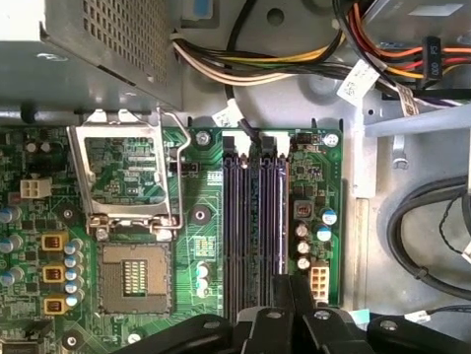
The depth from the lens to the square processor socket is 0.22 meters.
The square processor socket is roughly 0.04 meters across.
